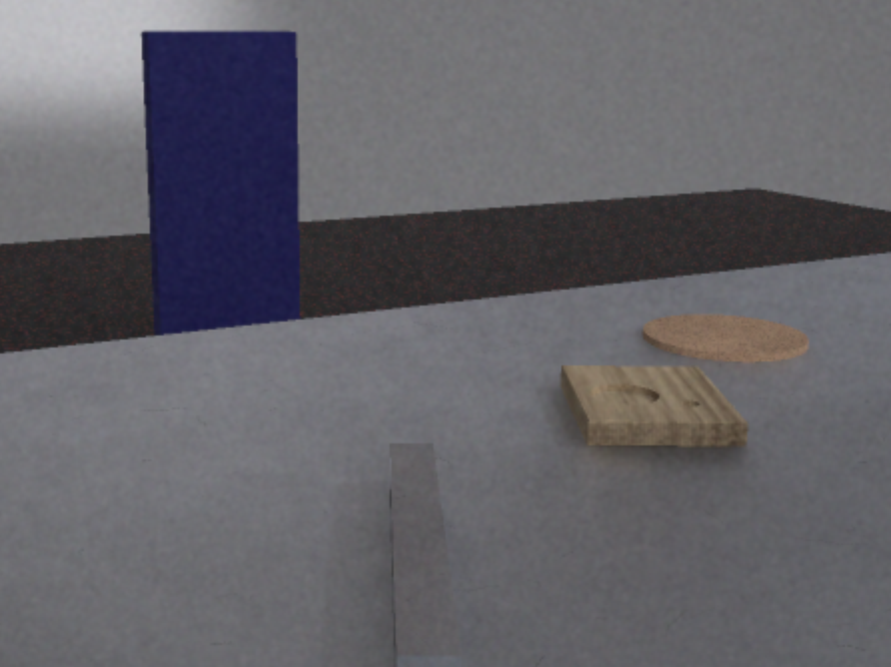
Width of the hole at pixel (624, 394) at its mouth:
3.0 cm
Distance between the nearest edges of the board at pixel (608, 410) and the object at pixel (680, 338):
5.2 cm
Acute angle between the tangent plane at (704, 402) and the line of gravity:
89°
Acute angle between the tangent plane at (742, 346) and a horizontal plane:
1°
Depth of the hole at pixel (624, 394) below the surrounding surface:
0.3 cm
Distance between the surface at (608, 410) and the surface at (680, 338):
15.8 cm
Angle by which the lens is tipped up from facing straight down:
75°
